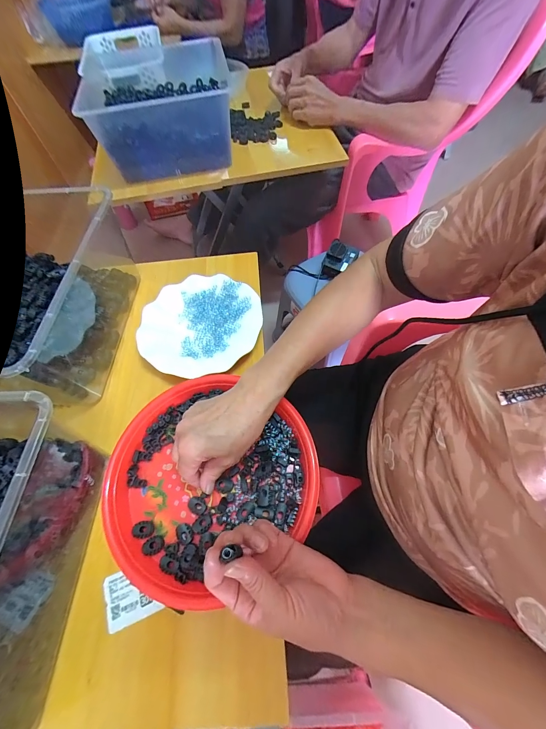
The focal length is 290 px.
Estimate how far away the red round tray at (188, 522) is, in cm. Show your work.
Endpoints: (211, 374), (211, 610)
True size ≈ 28.2 cm
Size in the image = 610 - 374 = 236 px
Depth = focal length * true size / size in the image = 290 * 28.2 / 236 = 34.7 cm
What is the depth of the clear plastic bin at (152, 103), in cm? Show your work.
Endpoints: (72, 104), (229, 103)
True size ≈ 35.9 cm
Size in the image = sqrt((229 - 72)^2 + (104 - 103)^2) = 157 px
Depth = focal length * true size / size in the image = 290 * 35.9 / 157 = 66.3 cm
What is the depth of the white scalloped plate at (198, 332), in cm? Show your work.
Endpoints: (138, 326), (262, 326)
True size ≈ 19.0 cm
Size in the image = 262 - 138 = 124 px
Depth = focal length * true size / size in the image = 290 * 19.0 / 124 = 44.4 cm
